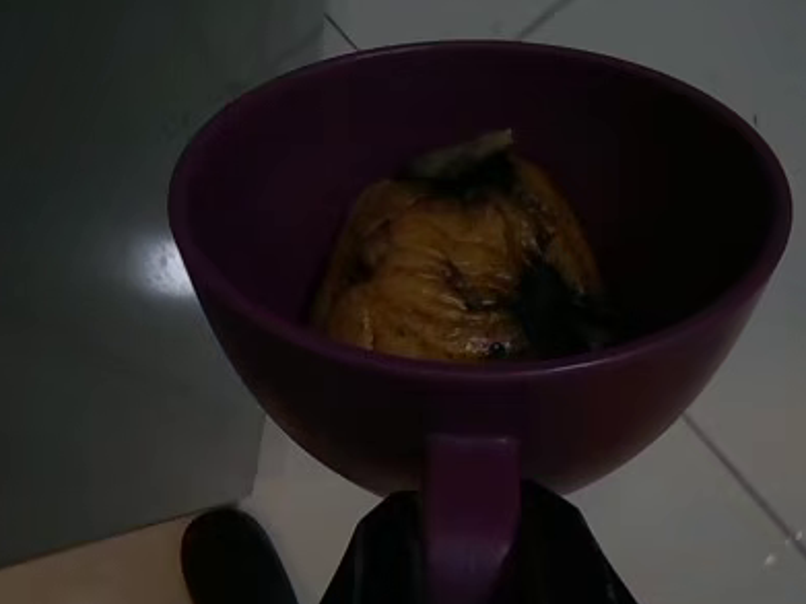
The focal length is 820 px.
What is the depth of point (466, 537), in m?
0.092
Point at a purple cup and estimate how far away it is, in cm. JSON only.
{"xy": [431, 411], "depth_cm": 9.7}
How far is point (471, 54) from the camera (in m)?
0.162
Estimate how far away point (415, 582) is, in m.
0.088
